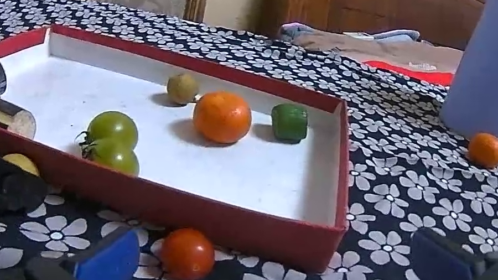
What's the grasp width for the small orange fruit at (221, 117) in cm? Round it.
4
How wide is the red tomato at (187, 252) from the gripper's point of view in cm? Round it.
3
Depth to the small orange fruit at (221, 117), please. (in cm) Round it.
30
distance camera the round yellow fruit at (181, 84)
(in cm) Round it.
35
